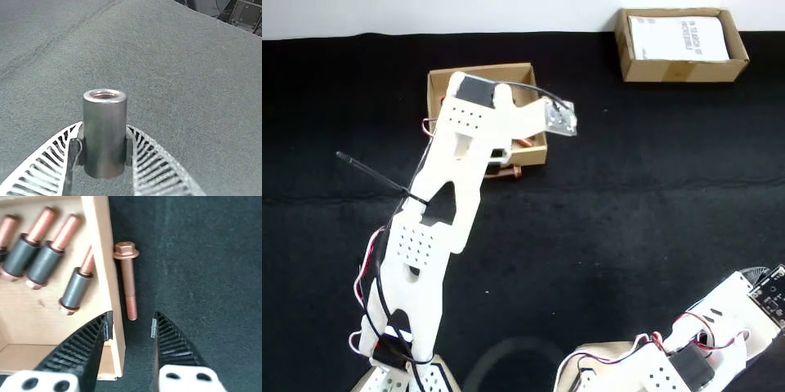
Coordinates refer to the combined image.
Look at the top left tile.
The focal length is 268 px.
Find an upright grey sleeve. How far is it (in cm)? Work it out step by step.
Position in the image: (105, 131)
Endpoints: (102, 178), (103, 89)
Apparent size = √((103 - 102)² + (178 - 89)²) = 89 px
Real size ≈ 4.1 cm
Distance = focal length · real size / apparent size = 268 · 4.1 / 89 = 12.3 cm
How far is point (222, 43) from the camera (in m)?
0.38
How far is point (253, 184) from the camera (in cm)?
24.0
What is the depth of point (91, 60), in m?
0.34
